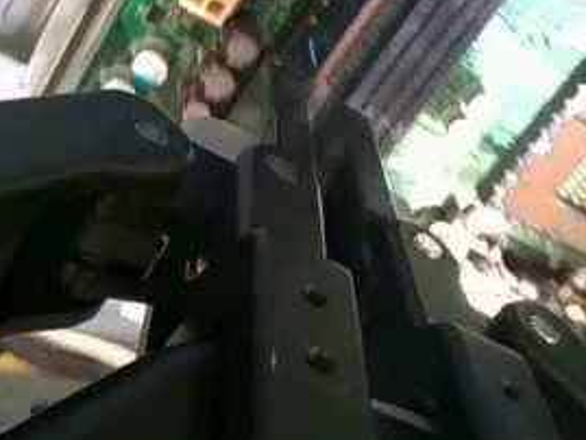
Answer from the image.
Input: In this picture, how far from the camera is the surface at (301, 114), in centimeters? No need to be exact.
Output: I'd say 15 cm.
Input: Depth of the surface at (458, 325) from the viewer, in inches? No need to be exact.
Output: That's 4 in.
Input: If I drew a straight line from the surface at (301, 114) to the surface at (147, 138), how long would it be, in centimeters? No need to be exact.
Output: I'd say 4 cm.
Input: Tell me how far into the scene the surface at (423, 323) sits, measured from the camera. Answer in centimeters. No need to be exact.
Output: Roughly 11 cm.
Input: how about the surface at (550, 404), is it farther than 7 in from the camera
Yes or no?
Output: no
